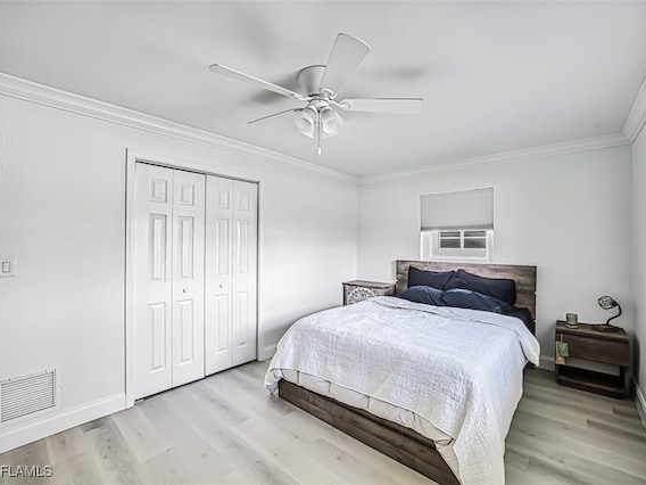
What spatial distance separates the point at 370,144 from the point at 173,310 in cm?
255

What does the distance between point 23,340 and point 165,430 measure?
113cm

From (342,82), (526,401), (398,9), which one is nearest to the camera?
(398,9)

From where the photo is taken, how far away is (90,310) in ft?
8.29

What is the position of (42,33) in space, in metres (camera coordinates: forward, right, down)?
(1.72, -1.45, -1.08)

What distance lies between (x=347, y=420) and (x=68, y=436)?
1.95 m

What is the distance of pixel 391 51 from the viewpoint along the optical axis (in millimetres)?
1740

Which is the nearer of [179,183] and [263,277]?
[179,183]

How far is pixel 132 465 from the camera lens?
2005mm

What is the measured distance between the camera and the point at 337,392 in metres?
2.28

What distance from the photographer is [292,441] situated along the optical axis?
7.21 ft

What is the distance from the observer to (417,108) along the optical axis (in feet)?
6.36

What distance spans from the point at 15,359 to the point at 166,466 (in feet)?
4.15

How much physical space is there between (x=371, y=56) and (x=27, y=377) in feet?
9.97

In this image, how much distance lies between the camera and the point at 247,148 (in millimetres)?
3491

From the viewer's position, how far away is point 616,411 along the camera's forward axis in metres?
2.46

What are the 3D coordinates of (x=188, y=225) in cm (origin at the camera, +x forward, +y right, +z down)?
(313, -129, -16)

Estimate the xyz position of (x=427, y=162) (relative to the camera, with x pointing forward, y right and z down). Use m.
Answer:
(4.04, 1.35, -1.03)

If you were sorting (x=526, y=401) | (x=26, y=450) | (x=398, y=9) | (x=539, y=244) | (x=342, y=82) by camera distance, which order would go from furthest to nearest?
(x=539, y=244) → (x=526, y=401) → (x=26, y=450) → (x=342, y=82) → (x=398, y=9)

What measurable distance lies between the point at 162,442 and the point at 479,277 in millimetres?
3423

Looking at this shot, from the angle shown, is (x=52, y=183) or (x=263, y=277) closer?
(x=52, y=183)

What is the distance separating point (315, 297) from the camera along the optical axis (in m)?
4.41

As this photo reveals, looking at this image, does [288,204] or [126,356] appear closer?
[126,356]
